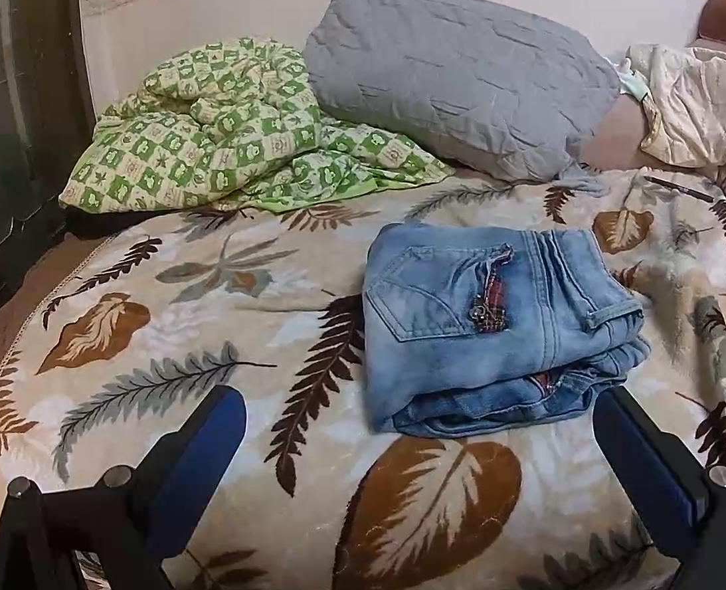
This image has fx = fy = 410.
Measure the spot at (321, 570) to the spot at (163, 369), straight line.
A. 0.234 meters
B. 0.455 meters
A
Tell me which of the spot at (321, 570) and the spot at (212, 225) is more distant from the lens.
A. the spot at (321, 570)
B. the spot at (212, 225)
B
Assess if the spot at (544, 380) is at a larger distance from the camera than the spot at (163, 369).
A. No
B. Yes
A
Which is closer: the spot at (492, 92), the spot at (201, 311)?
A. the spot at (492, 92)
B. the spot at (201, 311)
B
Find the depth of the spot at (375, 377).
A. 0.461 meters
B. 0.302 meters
B
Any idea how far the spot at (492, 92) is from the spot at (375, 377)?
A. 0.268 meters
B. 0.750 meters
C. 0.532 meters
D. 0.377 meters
C
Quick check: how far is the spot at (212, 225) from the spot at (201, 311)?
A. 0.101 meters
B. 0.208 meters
B
